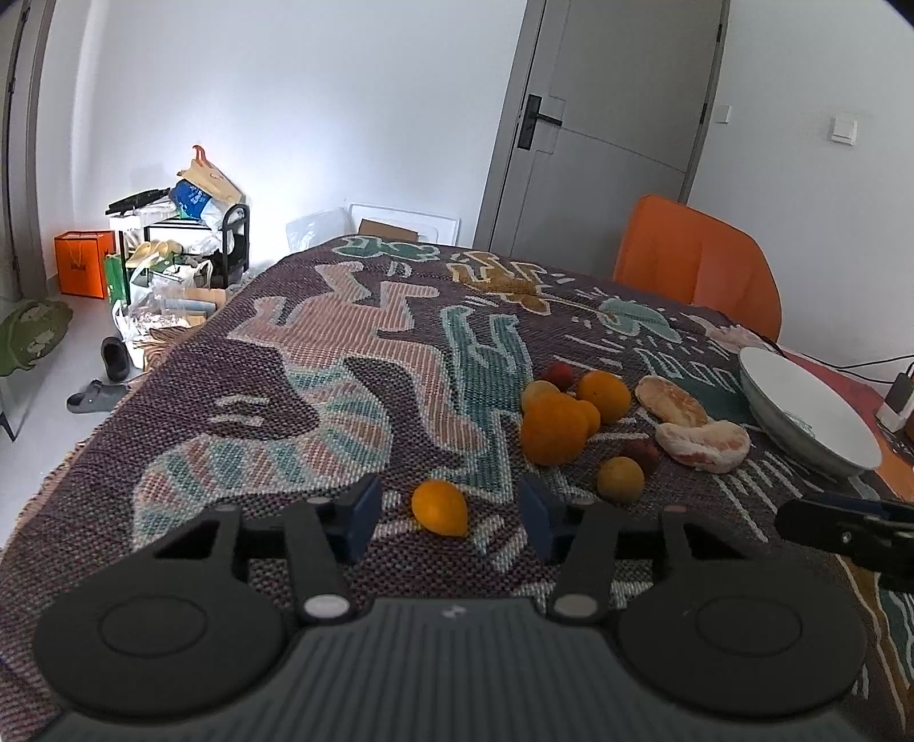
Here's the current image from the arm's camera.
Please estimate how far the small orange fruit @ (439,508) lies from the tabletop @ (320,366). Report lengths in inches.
5.4 inches
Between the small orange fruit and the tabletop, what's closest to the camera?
the small orange fruit
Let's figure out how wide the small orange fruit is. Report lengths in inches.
1.0 inches
